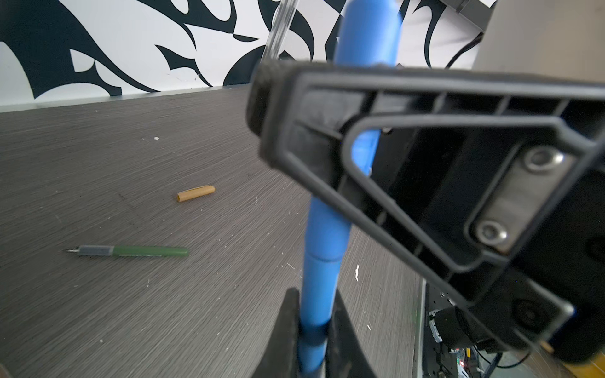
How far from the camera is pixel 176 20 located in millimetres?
431

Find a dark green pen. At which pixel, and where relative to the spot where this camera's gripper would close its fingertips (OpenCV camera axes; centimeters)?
[131,251], offset (-22.1, 3.2, 16.7)

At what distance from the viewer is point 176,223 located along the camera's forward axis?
1.044 feet

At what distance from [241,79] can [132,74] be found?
0.318 m

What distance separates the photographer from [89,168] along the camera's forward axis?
12.02 inches

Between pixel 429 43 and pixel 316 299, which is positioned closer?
pixel 316 299

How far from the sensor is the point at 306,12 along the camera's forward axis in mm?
622

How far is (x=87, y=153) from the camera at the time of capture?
0.316 metres

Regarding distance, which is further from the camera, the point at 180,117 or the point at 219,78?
the point at 219,78

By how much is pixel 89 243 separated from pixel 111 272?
1.78 inches

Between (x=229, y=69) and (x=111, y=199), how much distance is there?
0.470 metres

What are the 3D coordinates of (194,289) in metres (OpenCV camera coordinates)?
(-0.153, 0.135, 0.279)

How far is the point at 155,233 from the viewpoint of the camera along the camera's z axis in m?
0.295

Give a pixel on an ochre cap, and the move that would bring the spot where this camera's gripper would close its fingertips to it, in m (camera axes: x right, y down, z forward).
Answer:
(195,193), offset (-0.191, -0.031, 0.258)

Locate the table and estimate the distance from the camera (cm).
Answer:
[98,163], 31.5 cm

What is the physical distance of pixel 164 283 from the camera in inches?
10.51

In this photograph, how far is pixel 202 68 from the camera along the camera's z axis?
55.1cm

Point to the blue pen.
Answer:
(322, 235)

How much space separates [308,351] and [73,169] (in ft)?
1.334

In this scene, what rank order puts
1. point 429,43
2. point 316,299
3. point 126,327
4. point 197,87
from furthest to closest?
point 197,87
point 429,43
point 126,327
point 316,299

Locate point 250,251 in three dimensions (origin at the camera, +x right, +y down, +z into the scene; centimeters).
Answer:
(-9.9, 11.0, 34.9)
